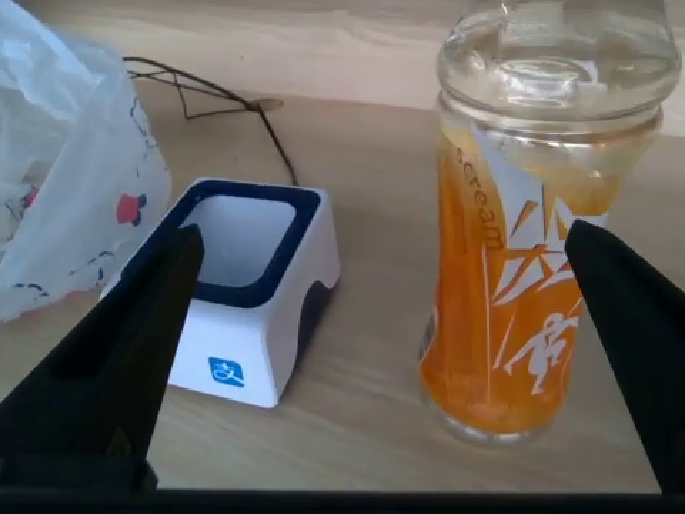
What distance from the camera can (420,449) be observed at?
0.757 feet

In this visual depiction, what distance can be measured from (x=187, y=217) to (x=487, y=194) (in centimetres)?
19.6

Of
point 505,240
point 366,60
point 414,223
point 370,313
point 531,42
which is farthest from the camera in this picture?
point 366,60

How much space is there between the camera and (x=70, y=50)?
37.9cm

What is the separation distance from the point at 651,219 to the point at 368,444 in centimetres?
30.6

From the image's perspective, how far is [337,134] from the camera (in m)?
0.514

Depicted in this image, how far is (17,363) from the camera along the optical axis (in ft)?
0.924

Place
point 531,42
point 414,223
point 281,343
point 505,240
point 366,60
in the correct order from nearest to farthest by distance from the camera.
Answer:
point 531,42, point 505,240, point 281,343, point 414,223, point 366,60

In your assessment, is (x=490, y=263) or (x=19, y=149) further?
(x=19, y=149)

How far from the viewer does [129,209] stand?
13.13 inches

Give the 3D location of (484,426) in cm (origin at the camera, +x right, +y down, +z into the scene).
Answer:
(6.8, 8.1, 22.1)

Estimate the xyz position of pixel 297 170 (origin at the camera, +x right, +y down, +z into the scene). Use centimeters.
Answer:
(-4.5, -8.6, 46.8)

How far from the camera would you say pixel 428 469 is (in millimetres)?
223

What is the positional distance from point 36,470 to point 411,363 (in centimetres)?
23.1

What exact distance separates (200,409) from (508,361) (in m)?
0.163

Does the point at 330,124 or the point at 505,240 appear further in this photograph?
the point at 330,124

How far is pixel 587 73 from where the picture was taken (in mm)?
119

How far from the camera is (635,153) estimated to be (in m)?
0.131

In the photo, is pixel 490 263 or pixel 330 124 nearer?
pixel 490 263

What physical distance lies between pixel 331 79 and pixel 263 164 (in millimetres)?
148

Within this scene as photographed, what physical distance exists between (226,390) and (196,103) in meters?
0.480

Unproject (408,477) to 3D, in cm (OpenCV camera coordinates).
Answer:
(3.1, 10.5, 22.0)

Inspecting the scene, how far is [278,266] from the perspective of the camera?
245 millimetres
